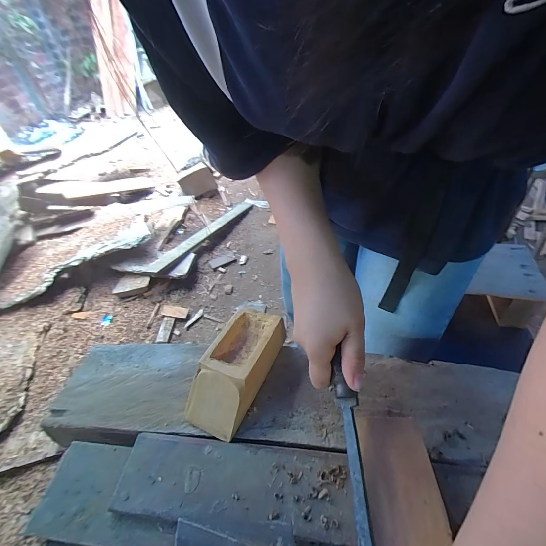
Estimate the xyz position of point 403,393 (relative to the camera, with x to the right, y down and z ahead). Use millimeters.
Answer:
(151, 139, 338)

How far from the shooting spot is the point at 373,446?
26.6 cm

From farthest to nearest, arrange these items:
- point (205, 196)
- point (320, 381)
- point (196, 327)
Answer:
point (205, 196) → point (196, 327) → point (320, 381)

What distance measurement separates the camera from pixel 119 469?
0.983 feet

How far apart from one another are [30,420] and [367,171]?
51.25 inches

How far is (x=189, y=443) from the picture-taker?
0.305 meters

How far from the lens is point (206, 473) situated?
287mm

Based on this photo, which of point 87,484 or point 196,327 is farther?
point 196,327

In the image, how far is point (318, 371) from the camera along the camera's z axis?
0.274m

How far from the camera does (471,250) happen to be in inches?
14.28

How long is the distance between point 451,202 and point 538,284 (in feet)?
1.427

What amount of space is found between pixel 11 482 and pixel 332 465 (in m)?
1.168

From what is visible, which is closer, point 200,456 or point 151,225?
point 200,456

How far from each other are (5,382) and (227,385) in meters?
1.175

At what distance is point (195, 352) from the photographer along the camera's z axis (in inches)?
15.77

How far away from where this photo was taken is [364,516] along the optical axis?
0.748 feet

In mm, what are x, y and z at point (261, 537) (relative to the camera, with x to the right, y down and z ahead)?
(-9, 212, 233)

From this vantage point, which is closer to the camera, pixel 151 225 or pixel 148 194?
pixel 151 225

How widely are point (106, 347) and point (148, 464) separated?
189mm

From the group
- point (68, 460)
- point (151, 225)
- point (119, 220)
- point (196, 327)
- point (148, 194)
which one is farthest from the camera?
point (148, 194)

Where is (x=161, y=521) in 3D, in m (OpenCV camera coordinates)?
(-0.101, 0.226, 0.267)

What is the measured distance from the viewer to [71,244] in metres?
1.495

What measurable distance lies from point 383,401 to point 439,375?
0.080 meters
